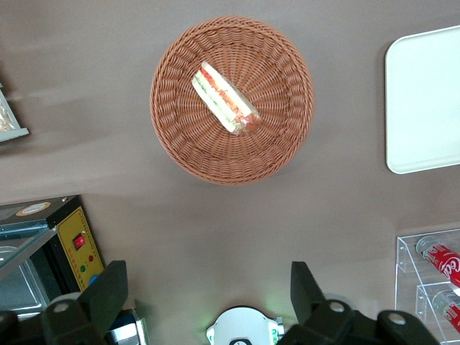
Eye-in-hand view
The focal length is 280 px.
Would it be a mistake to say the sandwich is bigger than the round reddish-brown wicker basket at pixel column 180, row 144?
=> Yes.
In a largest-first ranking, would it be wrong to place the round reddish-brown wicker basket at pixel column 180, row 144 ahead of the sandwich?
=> No.
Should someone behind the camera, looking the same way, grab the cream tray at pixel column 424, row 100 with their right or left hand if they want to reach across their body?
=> Left.
